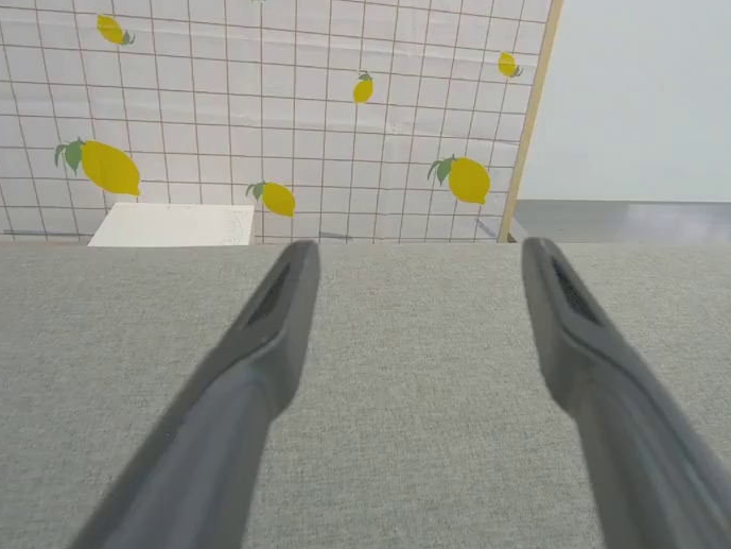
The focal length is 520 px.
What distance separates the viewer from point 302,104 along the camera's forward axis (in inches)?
31.53

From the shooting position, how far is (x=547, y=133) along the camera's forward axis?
103.7 cm

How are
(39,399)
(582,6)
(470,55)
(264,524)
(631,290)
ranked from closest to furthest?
1. (264,524)
2. (39,399)
3. (631,290)
4. (470,55)
5. (582,6)

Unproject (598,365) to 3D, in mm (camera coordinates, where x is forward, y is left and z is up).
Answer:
(93, -41, -16)

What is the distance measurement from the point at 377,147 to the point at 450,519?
0.709 metres

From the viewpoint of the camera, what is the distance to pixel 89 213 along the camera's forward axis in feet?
2.843

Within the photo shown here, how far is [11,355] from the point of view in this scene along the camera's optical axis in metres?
0.285

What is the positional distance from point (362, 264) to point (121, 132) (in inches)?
23.22

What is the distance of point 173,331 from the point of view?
308mm

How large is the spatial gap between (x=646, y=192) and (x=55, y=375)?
47.97 inches

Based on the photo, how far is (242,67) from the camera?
2.487 ft

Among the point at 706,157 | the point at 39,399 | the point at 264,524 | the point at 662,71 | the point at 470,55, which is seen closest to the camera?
the point at 264,524

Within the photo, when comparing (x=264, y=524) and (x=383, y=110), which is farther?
(x=383, y=110)

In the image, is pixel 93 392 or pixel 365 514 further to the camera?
pixel 93 392

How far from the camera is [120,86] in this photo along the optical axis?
2.471ft

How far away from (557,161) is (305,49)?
0.607 metres

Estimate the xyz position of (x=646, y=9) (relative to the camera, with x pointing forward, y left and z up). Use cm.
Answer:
(91.2, -53.5, 50.6)

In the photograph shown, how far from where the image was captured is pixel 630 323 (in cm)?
33.8

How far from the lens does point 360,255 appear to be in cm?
39.7

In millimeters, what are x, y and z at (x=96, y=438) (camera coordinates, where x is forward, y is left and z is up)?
(243, 119, -71)

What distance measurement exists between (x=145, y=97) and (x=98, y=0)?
0.140 meters

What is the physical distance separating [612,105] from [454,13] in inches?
18.47
